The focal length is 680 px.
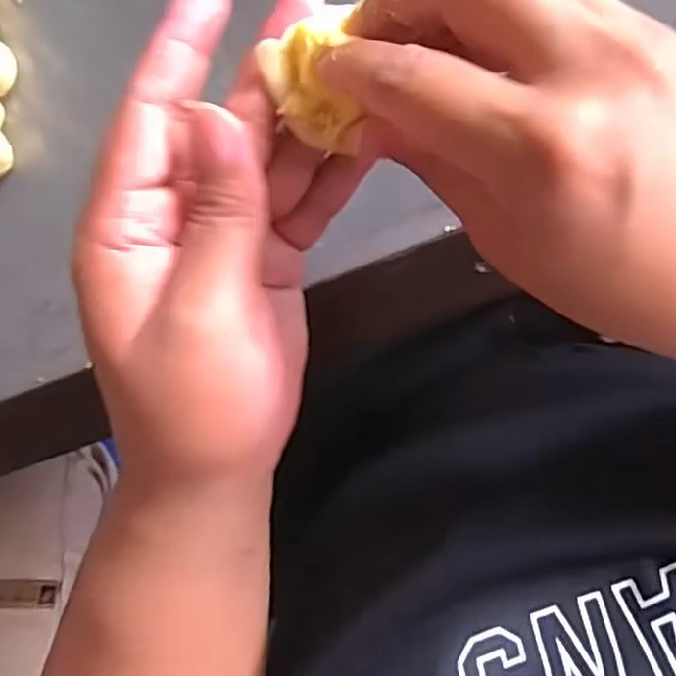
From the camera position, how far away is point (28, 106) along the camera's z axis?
33.2 cm

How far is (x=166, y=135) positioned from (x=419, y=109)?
0.085 meters

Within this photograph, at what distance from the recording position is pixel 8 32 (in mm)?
322

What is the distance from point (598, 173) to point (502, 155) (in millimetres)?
23

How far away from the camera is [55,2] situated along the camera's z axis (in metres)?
0.313

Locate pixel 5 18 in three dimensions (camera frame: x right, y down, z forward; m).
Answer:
(-0.148, -0.149, 0.320)

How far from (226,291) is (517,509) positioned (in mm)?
144

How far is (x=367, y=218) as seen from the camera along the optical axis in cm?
29.9

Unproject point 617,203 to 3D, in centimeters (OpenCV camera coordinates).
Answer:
(6.8, -3.3, 15.1)

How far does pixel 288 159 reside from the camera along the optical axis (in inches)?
9.32

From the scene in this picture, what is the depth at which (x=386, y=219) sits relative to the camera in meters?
0.296

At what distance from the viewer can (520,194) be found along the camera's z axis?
15.5 cm

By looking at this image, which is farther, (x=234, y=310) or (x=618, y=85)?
(x=234, y=310)

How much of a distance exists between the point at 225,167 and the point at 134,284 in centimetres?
4.3

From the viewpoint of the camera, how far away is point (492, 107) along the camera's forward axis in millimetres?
151

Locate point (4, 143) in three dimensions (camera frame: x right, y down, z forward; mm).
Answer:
(-147, -93, 329)

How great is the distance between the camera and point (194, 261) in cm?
20.7

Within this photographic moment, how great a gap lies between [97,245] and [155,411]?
51mm

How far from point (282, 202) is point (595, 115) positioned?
0.417ft
